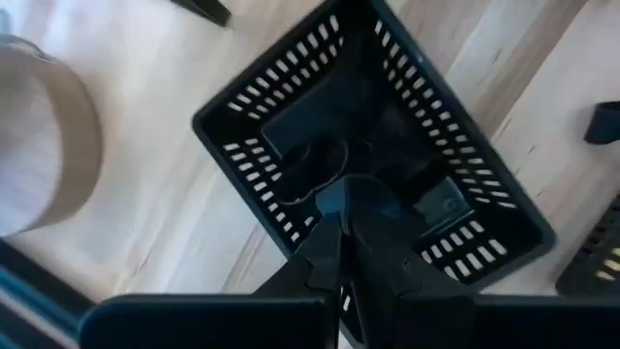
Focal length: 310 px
depth of the black basket near (x=387, y=166) = 19.8 centimetres
the surface at (x=204, y=126) depth = 16.2 centimetres
d(the surface at (x=145, y=285), the black basket near (x=387, y=166)) = 20.6 centimetres
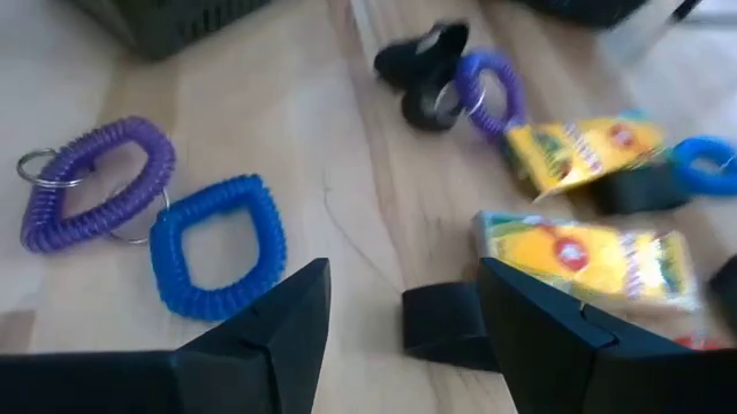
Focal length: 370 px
depth of the surface at (x=592, y=124) = 19.3 centimetres
the surface at (x=295, y=340) depth = 7.0 centimetres
d(the surface at (x=477, y=190), the surface at (x=295, y=340)) = 13.2 centimetres
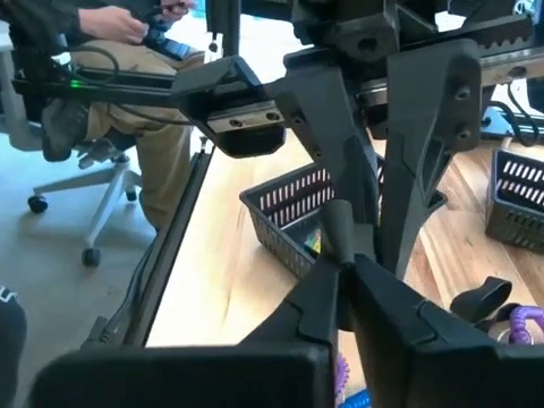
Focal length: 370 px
depth of the surface at (x=209, y=111) = 18.2 centimetres
the surface at (x=159, y=197) depth = 120.4 centimetres
d(the surface at (x=159, y=197), the surface at (x=239, y=329)) = 99.2 centimetres
